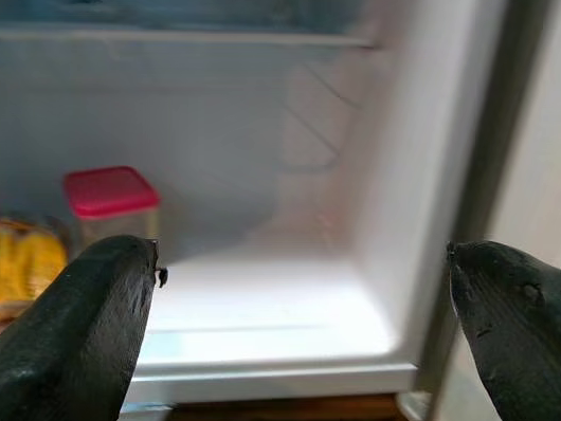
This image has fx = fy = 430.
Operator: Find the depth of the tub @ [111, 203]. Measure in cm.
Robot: 33.0
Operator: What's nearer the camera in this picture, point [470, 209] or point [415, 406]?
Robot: point [470, 209]
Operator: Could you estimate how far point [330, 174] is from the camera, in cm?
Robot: 43.8
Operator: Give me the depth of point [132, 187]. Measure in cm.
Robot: 35.7
